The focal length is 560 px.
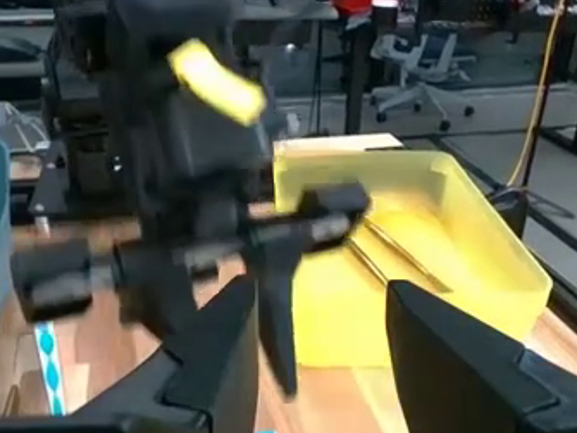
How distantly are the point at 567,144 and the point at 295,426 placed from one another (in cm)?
329.3

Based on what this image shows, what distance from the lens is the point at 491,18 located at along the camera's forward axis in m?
2.173

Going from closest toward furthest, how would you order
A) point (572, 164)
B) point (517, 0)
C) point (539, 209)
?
point (517, 0)
point (539, 209)
point (572, 164)

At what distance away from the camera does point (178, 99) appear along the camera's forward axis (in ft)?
0.770

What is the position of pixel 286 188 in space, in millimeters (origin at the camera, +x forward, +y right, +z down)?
(606, -2, -30)

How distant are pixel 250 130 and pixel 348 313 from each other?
174 millimetres

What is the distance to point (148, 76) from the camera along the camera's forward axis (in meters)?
0.244

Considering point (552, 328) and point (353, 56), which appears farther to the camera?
point (353, 56)

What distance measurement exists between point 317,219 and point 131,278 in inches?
4.20

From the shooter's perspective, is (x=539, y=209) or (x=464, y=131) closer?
(x=539, y=209)

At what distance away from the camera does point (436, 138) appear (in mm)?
3287

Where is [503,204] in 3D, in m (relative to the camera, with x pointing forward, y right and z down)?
(0.568, 0.219, -0.013)

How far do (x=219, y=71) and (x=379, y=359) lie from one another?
0.793ft

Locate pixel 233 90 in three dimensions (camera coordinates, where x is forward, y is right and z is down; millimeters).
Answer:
(236, -24, -54)

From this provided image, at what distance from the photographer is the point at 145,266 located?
0.828ft

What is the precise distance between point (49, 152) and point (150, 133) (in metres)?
0.451

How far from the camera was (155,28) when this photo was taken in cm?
23.2

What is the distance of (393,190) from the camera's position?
1.995 ft

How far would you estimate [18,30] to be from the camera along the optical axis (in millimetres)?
1031

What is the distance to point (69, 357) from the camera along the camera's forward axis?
39.2cm

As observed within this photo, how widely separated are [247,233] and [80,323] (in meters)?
0.216

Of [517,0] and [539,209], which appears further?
[539,209]

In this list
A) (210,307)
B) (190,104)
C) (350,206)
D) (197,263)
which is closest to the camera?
(210,307)
